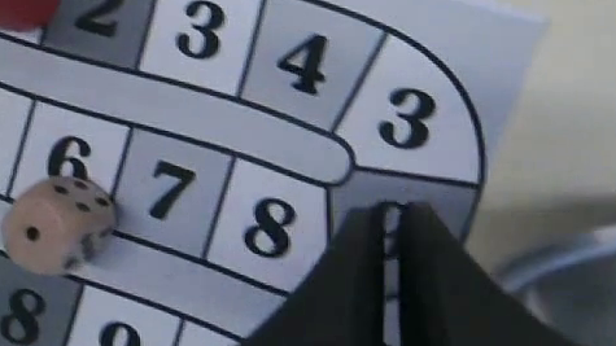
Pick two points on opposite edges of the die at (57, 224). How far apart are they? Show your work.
Real span ≈ 3.5 cm
Opposite edges: (38, 183), (78, 266)
Span in pixels = √((78 − 38)² + (266 − 183)²) = 92 px
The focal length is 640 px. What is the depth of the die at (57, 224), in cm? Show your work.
Depth = focal length × real span ÷ span in pixels = 640 × 3.5 ÷ 92 = 24.3 cm
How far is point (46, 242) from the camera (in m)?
0.234
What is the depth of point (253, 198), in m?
0.247
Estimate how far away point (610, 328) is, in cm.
21.8
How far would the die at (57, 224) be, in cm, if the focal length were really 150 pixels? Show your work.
Depth = focal length × real span ÷ span in pixels = 150 × 3.5 ÷ 92 = 5.7 cm
